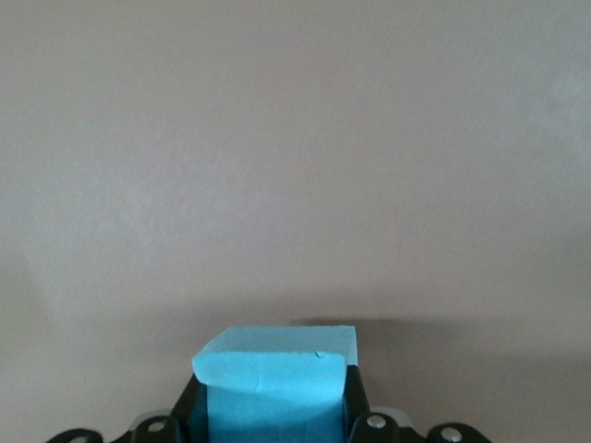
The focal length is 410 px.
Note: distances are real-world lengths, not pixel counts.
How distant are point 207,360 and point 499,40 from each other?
190mm

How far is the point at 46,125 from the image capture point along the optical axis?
0.903ft

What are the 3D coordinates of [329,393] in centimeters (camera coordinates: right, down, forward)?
(1.1, 5.6, 13.2)

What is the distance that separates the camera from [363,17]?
0.211 m

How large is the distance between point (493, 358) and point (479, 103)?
0.402ft

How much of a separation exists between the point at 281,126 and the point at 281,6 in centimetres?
6.4

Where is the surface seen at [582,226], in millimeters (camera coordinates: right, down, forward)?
(130, 2, 182)

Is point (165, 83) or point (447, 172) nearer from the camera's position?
point (447, 172)

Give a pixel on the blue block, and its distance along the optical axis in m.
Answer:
(275, 397), 0.135 m

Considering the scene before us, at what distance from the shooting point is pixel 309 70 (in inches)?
8.67

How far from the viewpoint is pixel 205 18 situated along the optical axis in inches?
9.39

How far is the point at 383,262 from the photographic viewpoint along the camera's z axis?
21.0 cm

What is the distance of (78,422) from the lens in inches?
10.73

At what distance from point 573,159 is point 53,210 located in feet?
0.986

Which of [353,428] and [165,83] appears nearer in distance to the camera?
[353,428]

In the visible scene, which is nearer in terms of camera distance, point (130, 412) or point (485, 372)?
point (485, 372)

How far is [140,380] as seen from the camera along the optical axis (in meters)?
0.257

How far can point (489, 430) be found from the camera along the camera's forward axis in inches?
7.67
